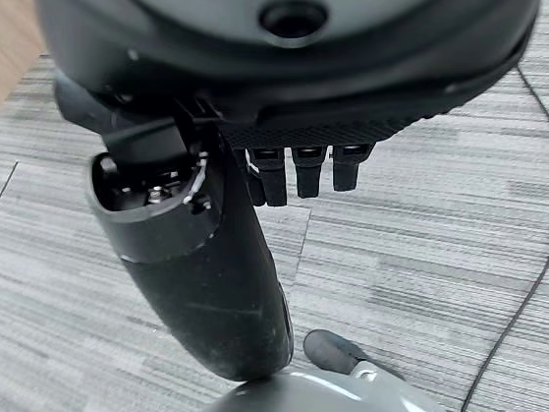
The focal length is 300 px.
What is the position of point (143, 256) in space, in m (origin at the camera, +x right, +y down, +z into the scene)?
(-0.033, 0.013, 0.075)

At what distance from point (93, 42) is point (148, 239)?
0.041 metres

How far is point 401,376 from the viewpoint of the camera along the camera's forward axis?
0.505 meters

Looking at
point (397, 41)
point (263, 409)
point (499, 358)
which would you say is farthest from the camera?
point (499, 358)

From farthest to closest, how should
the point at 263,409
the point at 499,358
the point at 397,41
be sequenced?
the point at 499,358 → the point at 263,409 → the point at 397,41

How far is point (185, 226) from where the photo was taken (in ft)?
0.233

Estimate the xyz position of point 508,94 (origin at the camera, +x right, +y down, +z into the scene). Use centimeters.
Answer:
(49.2, -23.3, 63.9)

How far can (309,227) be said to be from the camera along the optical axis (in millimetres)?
637

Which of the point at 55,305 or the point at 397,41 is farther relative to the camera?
the point at 55,305

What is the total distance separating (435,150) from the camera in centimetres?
63.0

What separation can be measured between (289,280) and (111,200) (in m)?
0.560

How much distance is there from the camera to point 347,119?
6.5 centimetres

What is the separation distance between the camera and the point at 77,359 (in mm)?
645

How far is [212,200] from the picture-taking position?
0.072 meters

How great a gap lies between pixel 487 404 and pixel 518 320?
0.149 metres

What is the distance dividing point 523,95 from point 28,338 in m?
1.242

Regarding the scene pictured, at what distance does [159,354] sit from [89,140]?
68.6 centimetres

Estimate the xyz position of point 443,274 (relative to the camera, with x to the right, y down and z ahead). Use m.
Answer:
(0.313, 0.128, 0.544)

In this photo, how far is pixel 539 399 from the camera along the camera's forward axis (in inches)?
17.75

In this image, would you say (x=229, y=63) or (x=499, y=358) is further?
(x=499, y=358)

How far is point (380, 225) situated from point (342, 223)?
0.249ft

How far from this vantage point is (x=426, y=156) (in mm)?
630

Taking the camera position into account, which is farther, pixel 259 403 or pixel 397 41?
pixel 259 403
